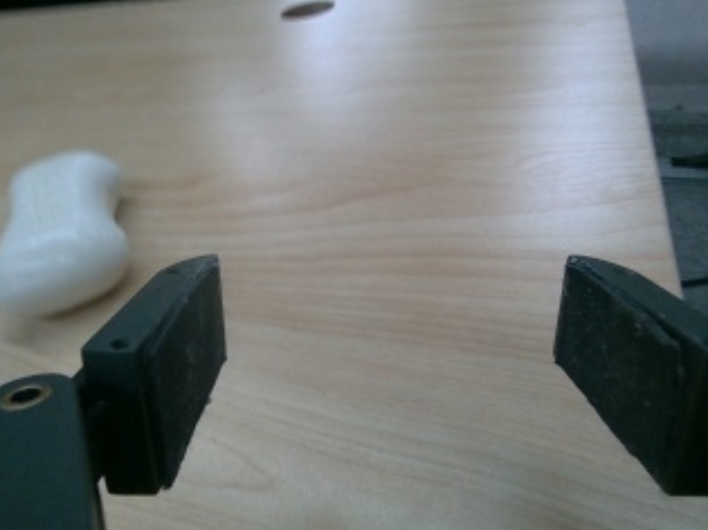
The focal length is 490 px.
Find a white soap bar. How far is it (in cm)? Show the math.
Position in the image: (59, 259)
Edge pixels: (9, 221), (126, 251)
Span in pixels = √((126 − 9)² + (251 − 221)²) = 121 px
True span ≈ 4.6 cm
Depth = focal length × true span ÷ span in pixels = 490 × 4.6 ÷ 121 = 18.6 cm
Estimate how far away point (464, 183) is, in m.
0.207
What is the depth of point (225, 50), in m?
0.382
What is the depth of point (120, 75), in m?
0.376
